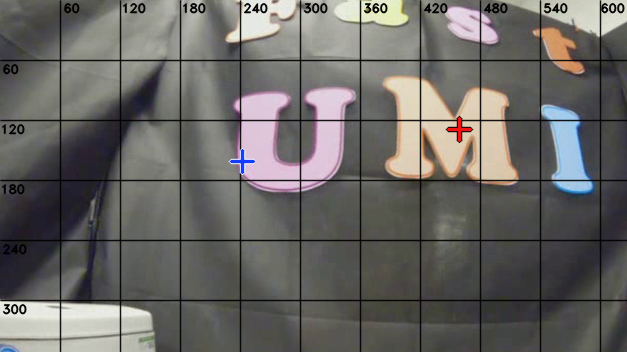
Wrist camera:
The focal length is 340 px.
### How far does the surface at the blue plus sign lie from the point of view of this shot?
810 millimetres

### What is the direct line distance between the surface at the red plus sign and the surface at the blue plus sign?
525 millimetres

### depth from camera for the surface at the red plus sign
773 millimetres

